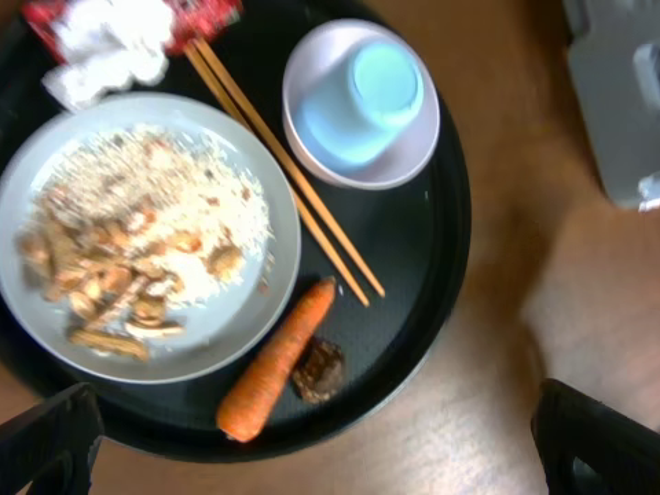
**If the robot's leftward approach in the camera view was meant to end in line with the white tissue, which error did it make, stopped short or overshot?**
stopped short

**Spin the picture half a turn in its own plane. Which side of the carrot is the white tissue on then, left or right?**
right

